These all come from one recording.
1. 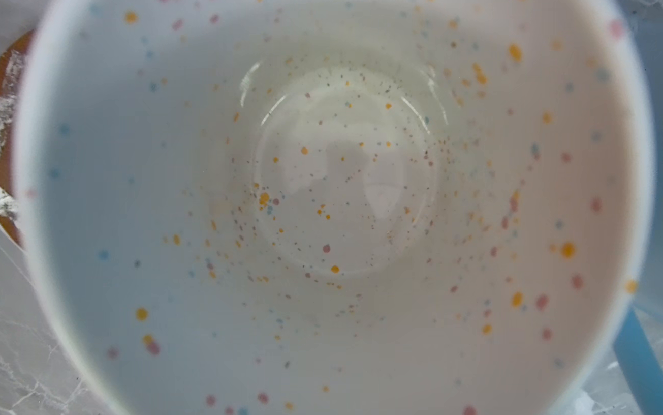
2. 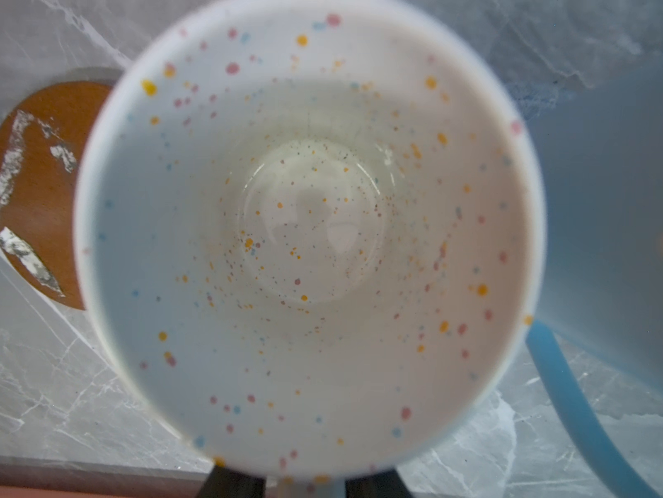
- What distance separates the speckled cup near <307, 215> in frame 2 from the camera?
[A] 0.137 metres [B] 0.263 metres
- [A]
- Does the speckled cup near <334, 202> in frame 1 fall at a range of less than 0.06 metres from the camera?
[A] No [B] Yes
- [A]
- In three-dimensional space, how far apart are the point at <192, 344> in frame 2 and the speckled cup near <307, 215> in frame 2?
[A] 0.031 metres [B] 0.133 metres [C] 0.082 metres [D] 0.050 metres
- [C]
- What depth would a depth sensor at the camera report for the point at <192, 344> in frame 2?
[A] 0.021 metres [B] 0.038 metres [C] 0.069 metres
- [C]
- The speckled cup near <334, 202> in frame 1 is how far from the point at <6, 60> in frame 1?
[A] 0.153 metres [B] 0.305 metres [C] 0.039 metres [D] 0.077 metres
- [A]
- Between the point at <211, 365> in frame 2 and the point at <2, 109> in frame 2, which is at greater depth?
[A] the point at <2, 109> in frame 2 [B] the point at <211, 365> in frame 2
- [A]
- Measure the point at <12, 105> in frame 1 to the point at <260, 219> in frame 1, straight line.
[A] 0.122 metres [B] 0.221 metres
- [A]
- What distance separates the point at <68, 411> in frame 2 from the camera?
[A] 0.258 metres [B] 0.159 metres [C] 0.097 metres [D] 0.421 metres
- [B]
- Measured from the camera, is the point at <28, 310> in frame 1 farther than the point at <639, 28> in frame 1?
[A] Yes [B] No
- [A]
